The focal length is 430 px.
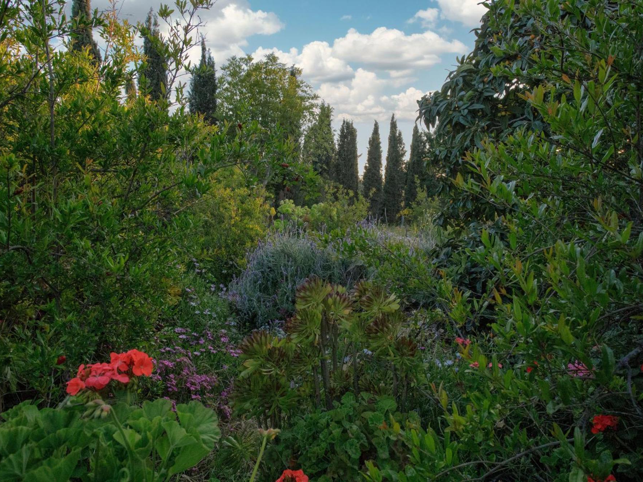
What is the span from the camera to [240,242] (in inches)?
261

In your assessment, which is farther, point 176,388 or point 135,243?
point 176,388

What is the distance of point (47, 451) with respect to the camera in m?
1.05

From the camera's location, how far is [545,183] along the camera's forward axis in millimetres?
1566

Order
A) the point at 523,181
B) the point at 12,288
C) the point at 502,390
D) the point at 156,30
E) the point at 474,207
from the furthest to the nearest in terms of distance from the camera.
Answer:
1. the point at 474,207
2. the point at 156,30
3. the point at 12,288
4. the point at 523,181
5. the point at 502,390

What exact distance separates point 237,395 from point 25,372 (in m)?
0.89

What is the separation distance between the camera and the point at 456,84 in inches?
146

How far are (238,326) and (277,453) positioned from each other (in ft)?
9.94

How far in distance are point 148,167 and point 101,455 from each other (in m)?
1.60

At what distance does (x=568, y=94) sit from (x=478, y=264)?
1.41 meters

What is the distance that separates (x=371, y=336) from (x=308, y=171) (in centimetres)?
124

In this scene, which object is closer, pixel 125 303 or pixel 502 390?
pixel 502 390

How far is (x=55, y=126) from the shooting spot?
7.66 feet

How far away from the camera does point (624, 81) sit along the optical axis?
145 centimetres

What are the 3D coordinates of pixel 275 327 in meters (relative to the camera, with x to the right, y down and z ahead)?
(-0.49, 0.92, 4.63)

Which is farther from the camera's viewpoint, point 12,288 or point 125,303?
point 125,303

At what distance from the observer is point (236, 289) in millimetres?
5305

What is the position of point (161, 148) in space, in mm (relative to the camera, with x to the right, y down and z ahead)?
(-964, -558, 2645)

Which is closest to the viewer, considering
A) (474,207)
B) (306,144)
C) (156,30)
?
(156,30)

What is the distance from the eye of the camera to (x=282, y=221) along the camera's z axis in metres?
8.01

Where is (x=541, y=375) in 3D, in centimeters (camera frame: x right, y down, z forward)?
(66, 40, 129)

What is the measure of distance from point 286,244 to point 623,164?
4.38 metres

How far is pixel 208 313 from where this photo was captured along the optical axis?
414 centimetres
